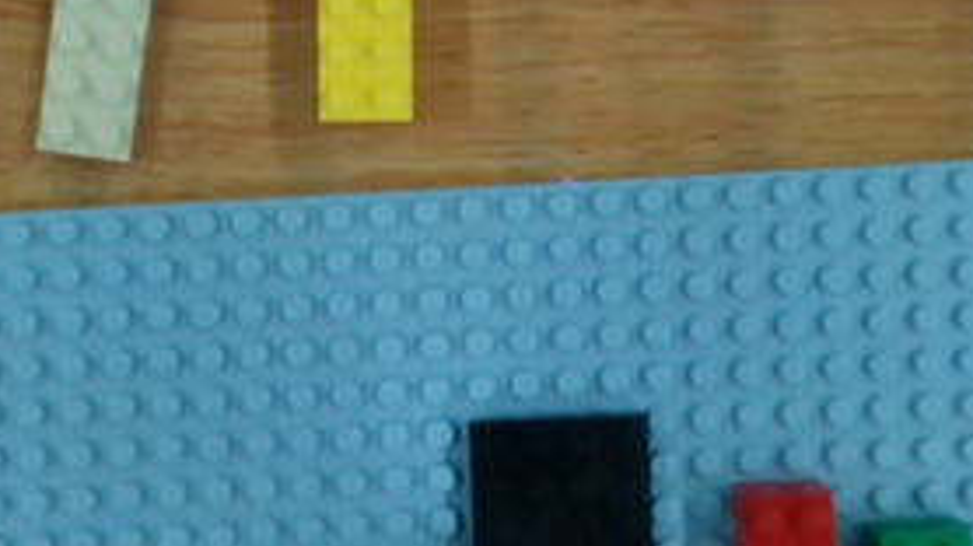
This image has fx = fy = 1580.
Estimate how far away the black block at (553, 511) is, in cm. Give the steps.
Physical span ≈ 3.0 cm
Edge pixels: (474, 515), (649, 508)
Apparent span = √((649 − 474)² + (515 − 508)²) = 175 px
Depth = focal length × physical span / apparent span = 1580 × 3.0 / 175 = 27.1 cm
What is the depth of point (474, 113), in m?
0.279
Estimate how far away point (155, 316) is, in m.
0.279
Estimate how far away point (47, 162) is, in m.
0.279
